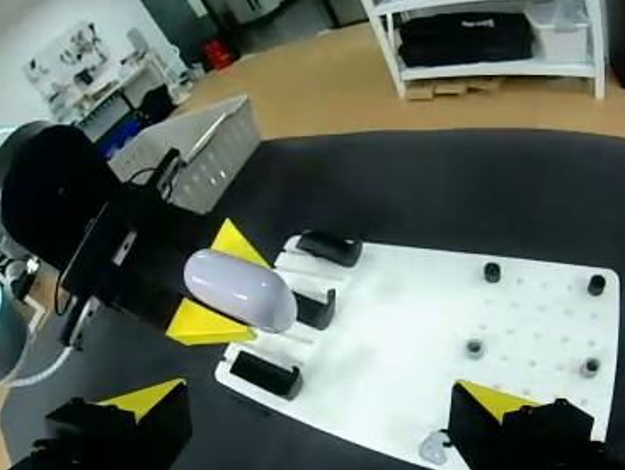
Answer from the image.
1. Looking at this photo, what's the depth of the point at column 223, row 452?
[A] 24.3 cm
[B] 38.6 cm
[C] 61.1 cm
A
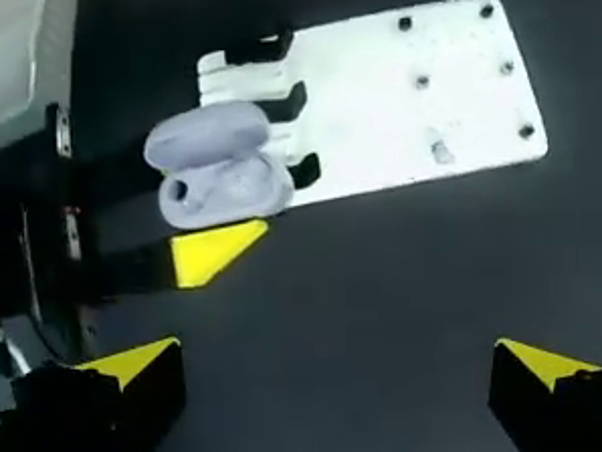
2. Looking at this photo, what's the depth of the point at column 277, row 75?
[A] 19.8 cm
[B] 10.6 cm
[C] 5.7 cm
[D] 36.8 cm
D
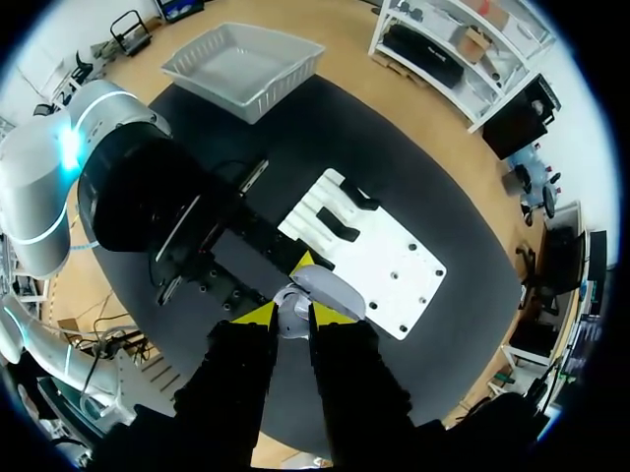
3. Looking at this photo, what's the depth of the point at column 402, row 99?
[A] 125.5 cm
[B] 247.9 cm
A
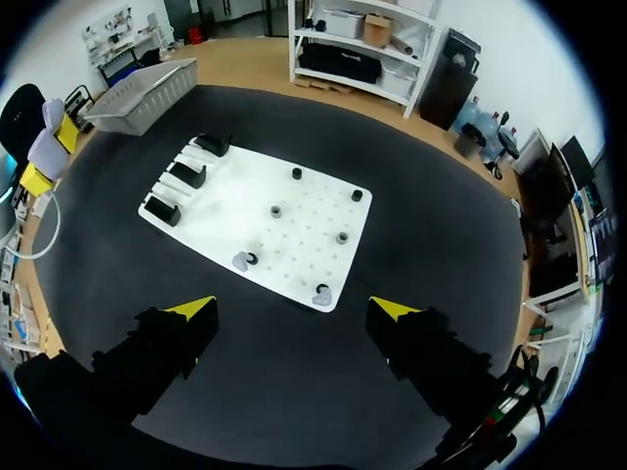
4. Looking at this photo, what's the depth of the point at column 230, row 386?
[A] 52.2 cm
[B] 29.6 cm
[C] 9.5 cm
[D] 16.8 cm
D
